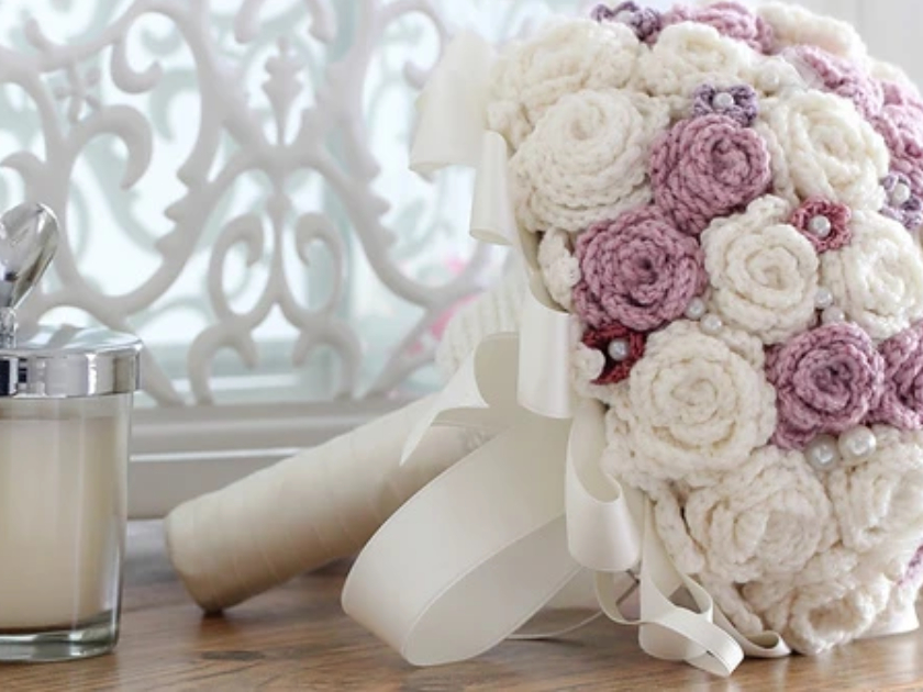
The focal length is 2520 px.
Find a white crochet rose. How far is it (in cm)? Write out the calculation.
Position in the image: (693, 404)
Edge pixels: (613, 472), (762, 348)
Size in pixels = √((762 - 613)² + (472 - 348)²) = 194 px
Physical size ≈ 5.6 cm
Depth = focal length × physical size / size in pixels = 2520 × 5.6 / 194 = 72.7 cm
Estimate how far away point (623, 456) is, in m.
0.746
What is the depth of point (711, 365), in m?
0.730
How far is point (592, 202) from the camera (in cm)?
74.7
